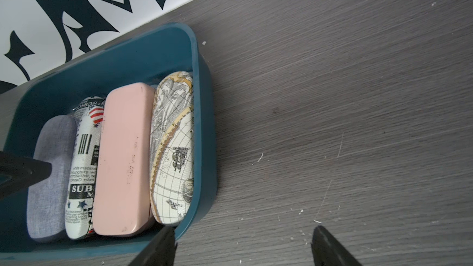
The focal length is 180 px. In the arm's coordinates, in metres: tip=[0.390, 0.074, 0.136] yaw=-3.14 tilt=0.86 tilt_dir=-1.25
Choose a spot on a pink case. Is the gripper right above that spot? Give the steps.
Pink case: pixel (123, 216)
Going straight down, the gripper lands at: (285, 216)
Gap right in the image ≈ -0.156 m
Gap up in the image ≈ -0.001 m
Image right, in the arm's axes = (cos(yaw), sin(yaw)) = (cos(-3.14), sin(-3.14)) = (-1.000, -0.002)
Image up, in the arm's axes = (-sin(yaw), cos(yaw)) = (0.002, -1.000)
Move = gap right × image right + gap up × image up = -0.156 × (-1.000, -0.002) + (-0.001) × (0.002, -1.000) = (0.156, 0.001) m
Target = tip + move = (0.390, 0.074) + (0.156, 0.001) = (0.546, 0.075) m
Distance to move = √(0.156² + 0.001²) = 0.156 m
Lined up (within 0.02 m)? 0.156 ≥ 0.02, so no
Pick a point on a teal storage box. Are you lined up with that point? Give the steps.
Teal storage box: pixel (161, 52)
Going straight down, the gripper lands at: (285, 216)
Gap right in the image ≈ -0.159 m
Gap up in the image ≈ 0.206 m
Image right, in the arm's axes = (cos(yaw), sin(yaw)) = (cos(-3.14), sin(-3.14)) = (-1.000, -0.002)
Image up, in the arm's axes = (-sin(yaw), cos(yaw)) = (0.002, -1.000)
Move = gap right × image right + gap up × image up = -0.159 × (-1.000, -0.002) + 0.206 × (0.002, -1.000) = (0.159, -0.206) m
Target = tip + move = (0.390, 0.074) + (0.159, -0.206) = (0.549, -0.132) m
Distance to move = √(0.159² + (-0.206)²) = 0.260 m
Lined up (within 0.02 m)? 0.260 ≥ 0.02, so no
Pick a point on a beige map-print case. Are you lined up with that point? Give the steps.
Beige map-print case: pixel (172, 139)
Going straight down, the gripper lands at: (285, 216)
Gap right in the image ≈ -0.100 m
Gap up in the image ≈ 0.070 m
Image right, in the arm's axes = (cos(yaw), sin(yaw)) = (cos(-3.14), sin(-3.14)) = (-1.000, -0.002)
Image up, in the arm's axes = (-sin(yaw), cos(yaw)) = (0.002, -1.000)
Move = gap right × image right + gap up × image up = -0.100 × (-1.000, -0.002) + 0.070 × (0.002, -1.000) = (0.100, -0.070) m
Target = tip + move = (0.390, 0.074) + (0.100, -0.070) = (0.490, 0.004) m
Distance to move = √(0.100² + (-0.070)²) = 0.122 m
Lined up (within 0.02 m)? 0.122 ≥ 0.02, so no
